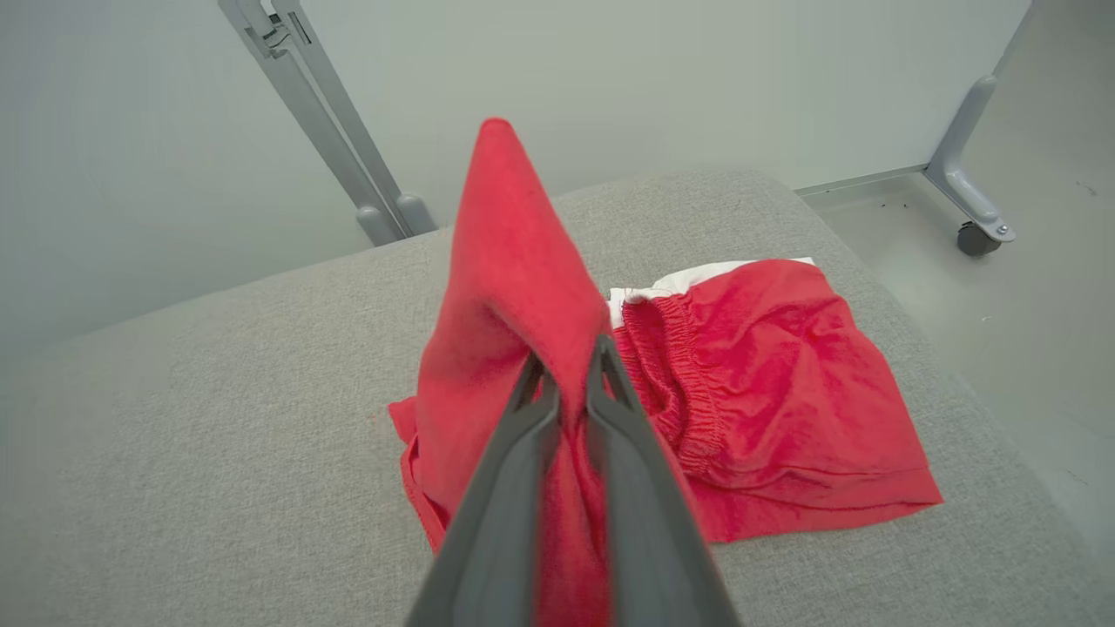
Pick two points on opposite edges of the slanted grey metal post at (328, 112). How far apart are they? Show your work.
True size ≈ 7.7 cm
Endpoints: (303, 129), (350, 99)
Size in the image = √((350 - 303)² + (129 - 99)²) = 56 px
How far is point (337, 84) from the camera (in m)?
0.535
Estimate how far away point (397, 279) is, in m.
0.385
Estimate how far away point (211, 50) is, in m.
0.476
